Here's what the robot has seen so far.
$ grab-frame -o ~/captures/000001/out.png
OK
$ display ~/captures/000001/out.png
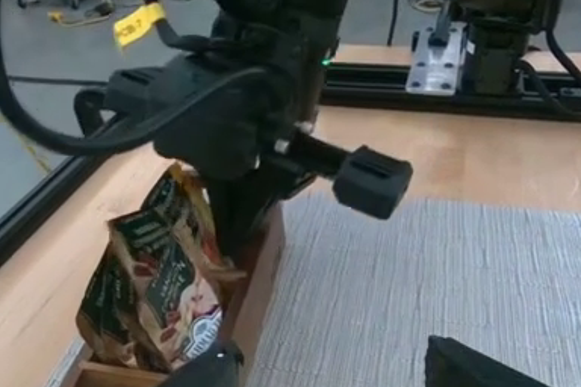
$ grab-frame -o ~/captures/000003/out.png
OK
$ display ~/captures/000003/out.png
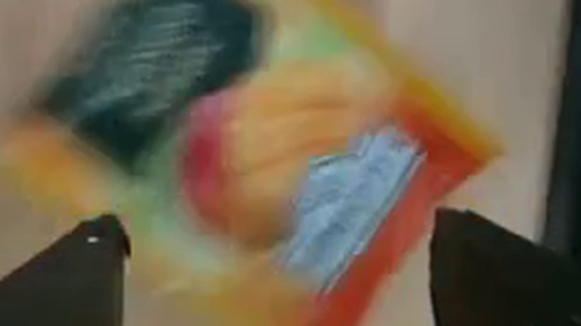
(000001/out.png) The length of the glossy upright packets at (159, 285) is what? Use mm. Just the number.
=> 107
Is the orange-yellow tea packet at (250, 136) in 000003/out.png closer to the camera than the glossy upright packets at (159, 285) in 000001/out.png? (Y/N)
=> Y
